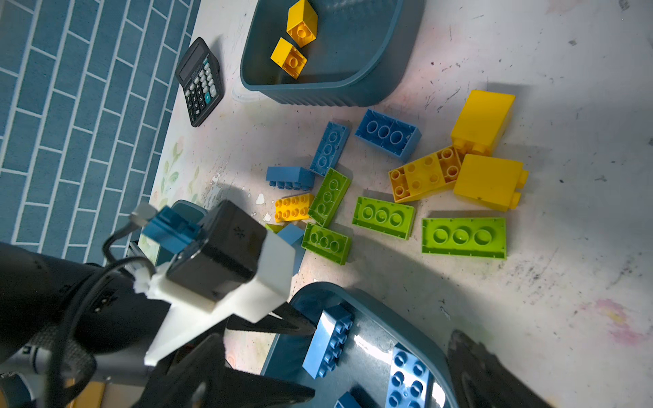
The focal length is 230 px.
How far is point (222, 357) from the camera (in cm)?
9.4
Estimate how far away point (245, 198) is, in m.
0.40
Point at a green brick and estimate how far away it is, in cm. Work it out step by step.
Pixel: (466, 237)
Edge pixels: (463, 255), (464, 218)
Size in the image = sqrt((464 - 463)**2 + (255 - 218)**2) = 37 px
Actual size ~ 3.0 cm
Depth = focal length * actual size / size in the image = 230 * 3.0 / 37 = 18.6 cm
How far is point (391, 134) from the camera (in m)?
0.24
